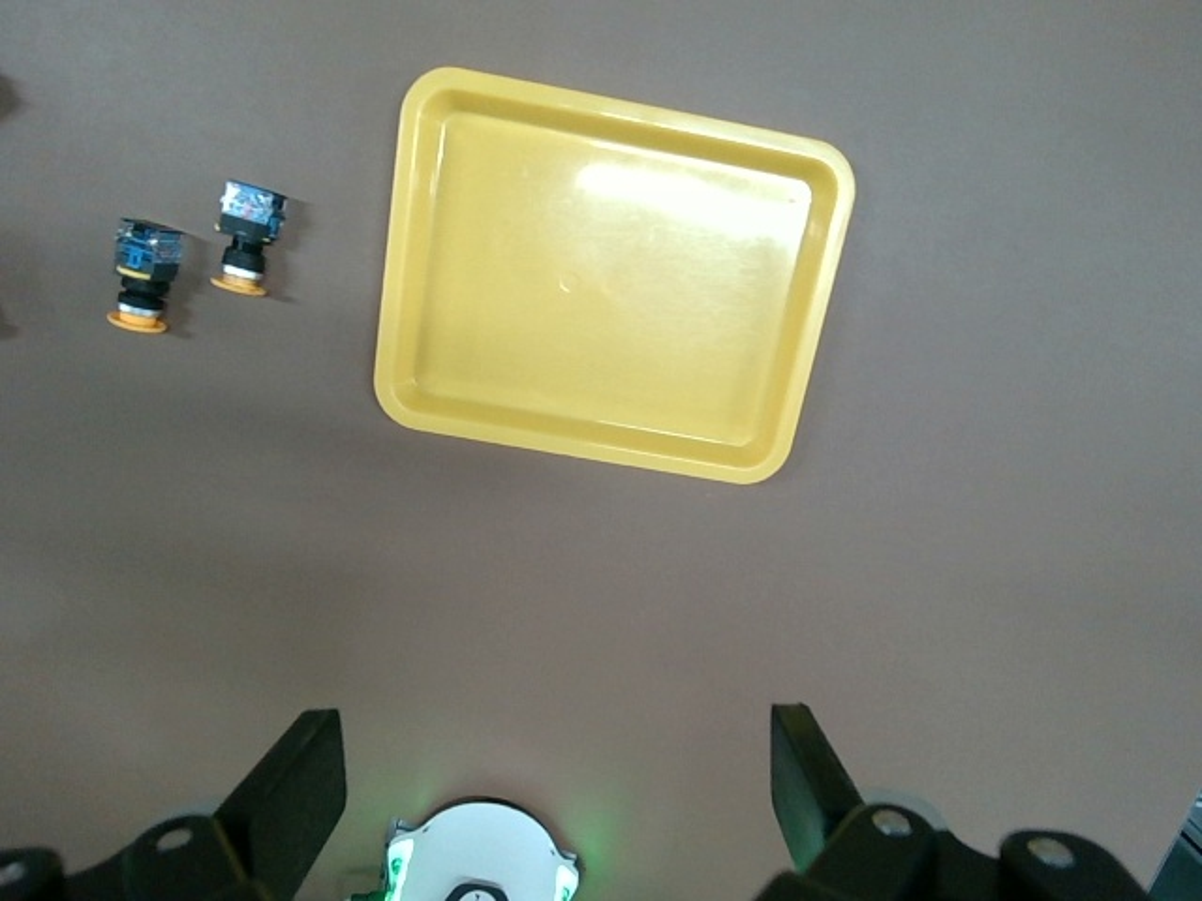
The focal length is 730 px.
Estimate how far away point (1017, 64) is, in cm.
52.4
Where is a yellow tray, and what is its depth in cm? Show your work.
Pixel: (611, 267)
Edges: (390, 239), (821, 323)
Span in the image = √((821 - 390)² + (323 - 239)²) = 439 px
Physical span ≈ 32.7 cm
Depth = focal length · physical span / span in the image = 730 · 32.7 / 439 = 54.4 cm
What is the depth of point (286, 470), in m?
0.61
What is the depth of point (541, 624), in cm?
64.6
